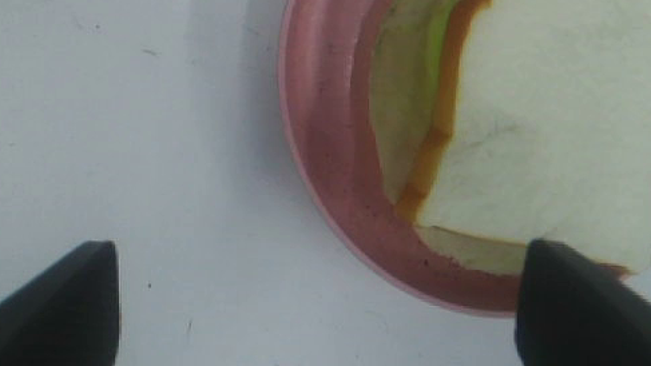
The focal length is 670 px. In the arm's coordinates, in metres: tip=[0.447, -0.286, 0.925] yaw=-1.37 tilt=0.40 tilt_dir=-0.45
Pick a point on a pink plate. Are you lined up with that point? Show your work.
Pink plate: pixel (336, 48)
Spot straight below the gripper: (211, 168)
Error right in the picture ≈ 0.054 m
Error up in the picture ≈ 0.052 m
Picture right, in the arm's axes = (cos(yaw), sin(yaw)) = (cos(-1.37), sin(-1.37)) = (0.199, -0.980)
Picture up, in the arm's axes = (-sin(yaw), cos(yaw)) = (0.980, 0.199)
Move = error right × picture right + error up × picture up = 0.054 × (0.199, -0.980) + 0.052 × (0.980, 0.199) = (0.062, -0.043) m
New position = tip + move = (0.447, -0.286) + (0.062, -0.043) = (0.509, -0.329) m
Distance to move = √(0.062² + (-0.043)²) = 0.075 m
Lined up (within 0.02 m)? 0.075 ≥ 0.02, so no
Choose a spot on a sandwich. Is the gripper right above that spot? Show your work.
Sandwich: pixel (558, 103)
Spot straight below the gripper: (211, 168)
Error right in the picture ≈ 0.133 m
Error up in the picture ≈ 0.030 m
Picture right, in the arm's axes = (cos(yaw), sin(yaw)) = (cos(-1.37), sin(-1.37)) = (0.199, -0.980)
Picture up, in the arm's axes = (-sin(yaw), cos(yaw)) = (0.980, 0.199)
Move = error right × picture right + error up × picture up = 0.133 × (0.199, -0.980) + 0.030 × (0.980, 0.199) = (0.056, -0.124) m
New position = tip + move = (0.447, -0.286) + (0.056, -0.124) = (0.503, -0.410) m
Distance to move = √(0.056² + (-0.124)²) = 0.136 m
Lined up (within 0.02 m)? 0.136 ≥ 0.02, so no
